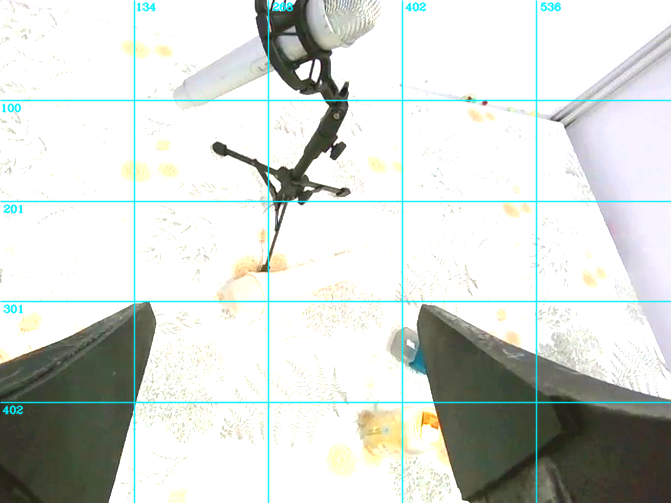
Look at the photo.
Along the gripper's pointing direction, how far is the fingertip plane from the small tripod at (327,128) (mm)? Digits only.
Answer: 309
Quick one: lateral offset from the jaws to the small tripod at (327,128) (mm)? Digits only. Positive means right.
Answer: +39
